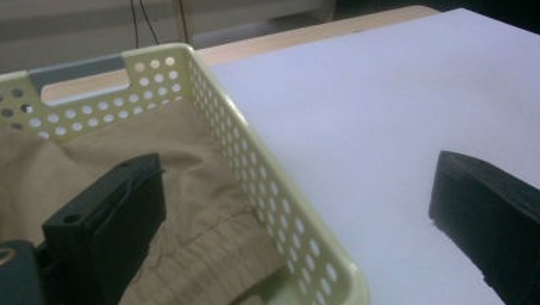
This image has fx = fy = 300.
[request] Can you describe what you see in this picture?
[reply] Between my dark gripper fingers I see a white tabletop and a pale yellow-green plastic basket with brown fabric inside.
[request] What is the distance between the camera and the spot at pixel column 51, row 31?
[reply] 1150 mm.
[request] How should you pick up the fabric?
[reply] Pinch a fold and lift gently.
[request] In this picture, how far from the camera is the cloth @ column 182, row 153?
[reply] 256 mm.
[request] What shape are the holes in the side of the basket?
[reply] The holes are round.
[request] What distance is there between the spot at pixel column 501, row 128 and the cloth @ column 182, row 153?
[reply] 361 mm.
